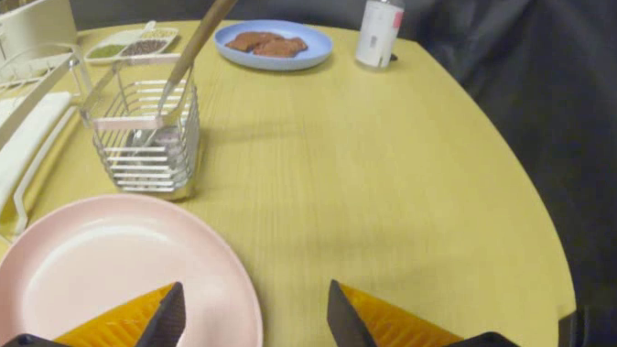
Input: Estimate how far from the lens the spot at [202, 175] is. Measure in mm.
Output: 254
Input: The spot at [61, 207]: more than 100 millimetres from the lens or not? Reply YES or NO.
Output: YES
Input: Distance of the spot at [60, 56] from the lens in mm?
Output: 247
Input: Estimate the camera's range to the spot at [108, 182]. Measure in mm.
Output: 231
